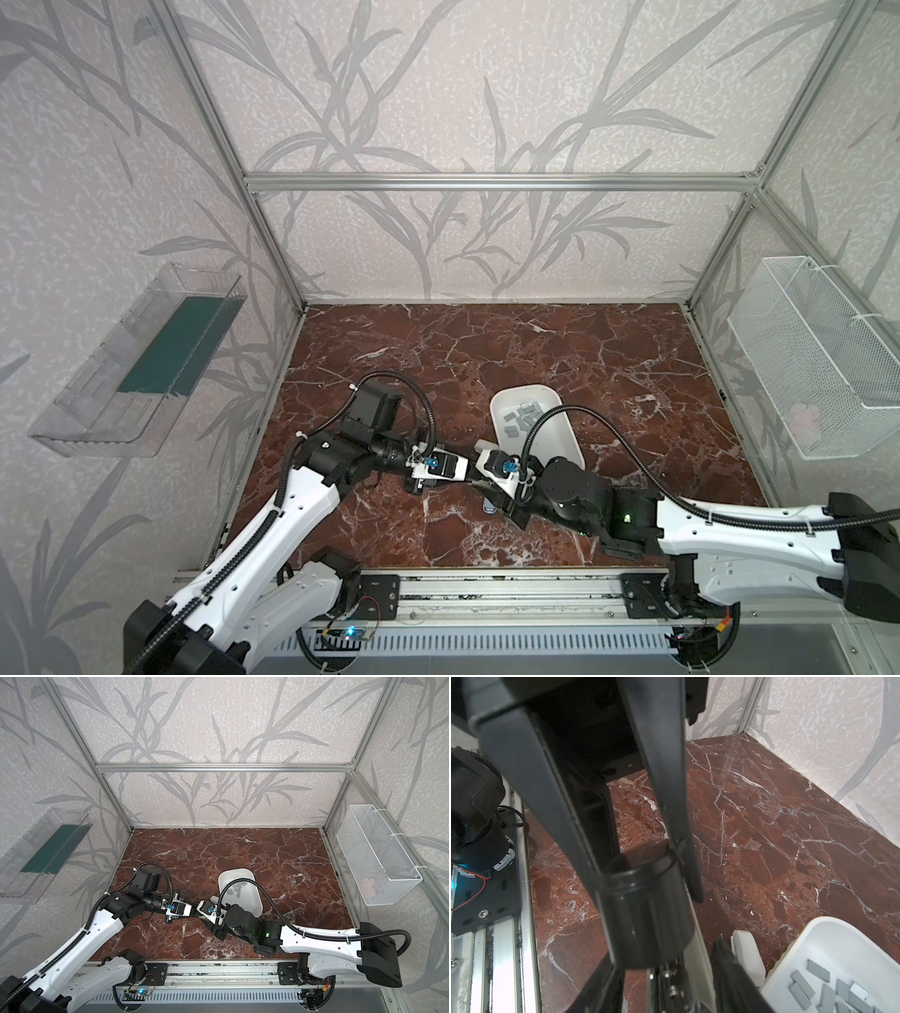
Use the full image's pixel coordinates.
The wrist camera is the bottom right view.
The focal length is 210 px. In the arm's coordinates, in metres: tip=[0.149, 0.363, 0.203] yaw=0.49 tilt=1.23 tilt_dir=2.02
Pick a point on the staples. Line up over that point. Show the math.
Staples: pixel (837, 992)
Going straight down, the gripper lands at: (664, 949)
Offset right in the picture ≈ 0.245 m
Offset up in the picture ≈ 0.010 m, after correcting for the viewing angle (in raw pixels, the point is below the landing spot)
Picture right, in the arm's axes = (cos(yaw), sin(yaw)) = (cos(0.49), sin(0.49)) = (0.882, 0.471)
Picture up, in the arm's axes = (-sin(yaw), cos(yaw)) = (-0.471, 0.882)
Move = offset right × picture right + offset up × picture up = 0.245 × (0.882, 0.471) + 0.010 × (-0.471, 0.882) = (0.211, 0.124) m
New position = tip + move = (0.149, 0.363) + (0.211, 0.124) = (0.360, 0.487) m
Distance to move = √(0.211² + 0.124²) = 0.245 m
Lined up before moving (within 0.02 m)? 0.245 ≥ 0.02, so no
